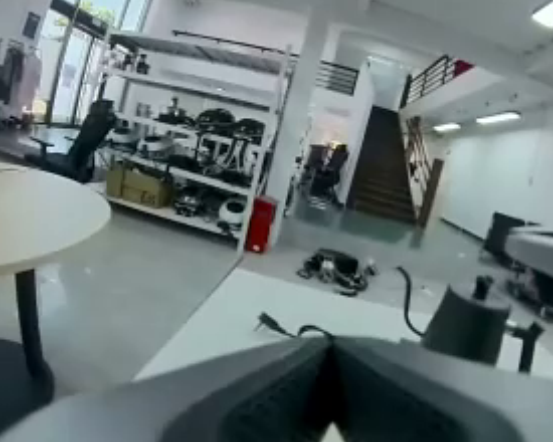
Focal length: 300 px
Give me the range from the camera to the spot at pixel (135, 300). About 1.9 meters
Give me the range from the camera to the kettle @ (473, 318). About 0.4 meters
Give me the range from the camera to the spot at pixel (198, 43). About 2.7 meters
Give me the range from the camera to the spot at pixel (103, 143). About 3.0 meters
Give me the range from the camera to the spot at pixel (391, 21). About 2.7 meters
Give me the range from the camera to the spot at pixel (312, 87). About 3.0 meters
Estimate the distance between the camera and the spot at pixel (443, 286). About 3.0 meters
